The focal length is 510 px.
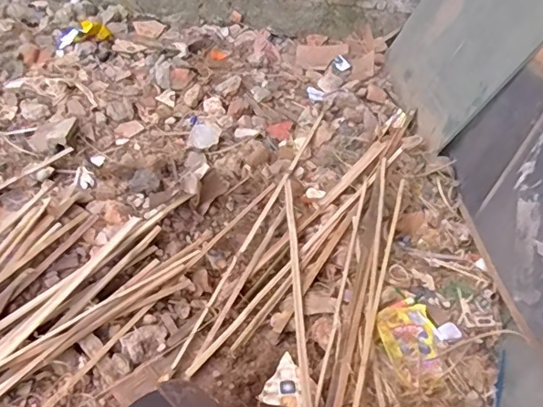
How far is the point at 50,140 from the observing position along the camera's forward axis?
4.407 feet

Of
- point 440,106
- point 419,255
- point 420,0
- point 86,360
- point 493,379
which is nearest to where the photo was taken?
point 86,360

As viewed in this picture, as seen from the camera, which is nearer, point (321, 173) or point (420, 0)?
point (321, 173)

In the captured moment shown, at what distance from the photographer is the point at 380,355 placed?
3.293 ft

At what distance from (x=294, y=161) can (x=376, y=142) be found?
0.27m

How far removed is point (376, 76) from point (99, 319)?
1359mm

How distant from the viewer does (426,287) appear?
1142mm

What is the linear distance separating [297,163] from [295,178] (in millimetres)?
77

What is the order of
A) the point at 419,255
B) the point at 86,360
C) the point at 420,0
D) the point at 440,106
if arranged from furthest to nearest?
the point at 420,0 > the point at 440,106 > the point at 419,255 > the point at 86,360

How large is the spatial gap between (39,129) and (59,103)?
0.15m

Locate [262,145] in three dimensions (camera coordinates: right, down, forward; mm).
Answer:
(-30, -171, 1505)

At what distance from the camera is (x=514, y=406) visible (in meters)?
0.95

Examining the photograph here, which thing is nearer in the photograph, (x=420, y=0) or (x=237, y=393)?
(x=237, y=393)

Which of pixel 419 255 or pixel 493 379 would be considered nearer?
pixel 493 379

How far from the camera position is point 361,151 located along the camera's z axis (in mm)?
1550

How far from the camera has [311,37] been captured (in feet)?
6.70

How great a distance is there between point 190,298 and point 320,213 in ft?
1.33

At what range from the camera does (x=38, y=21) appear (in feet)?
6.43

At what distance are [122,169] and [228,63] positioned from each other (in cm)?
75.4

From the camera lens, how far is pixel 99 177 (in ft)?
4.23

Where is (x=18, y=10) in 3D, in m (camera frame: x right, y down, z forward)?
(-1.022, -0.781, 1.953)

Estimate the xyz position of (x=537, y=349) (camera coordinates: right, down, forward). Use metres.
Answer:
(0.455, 0.252, 0.932)

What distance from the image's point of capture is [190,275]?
1.12 meters
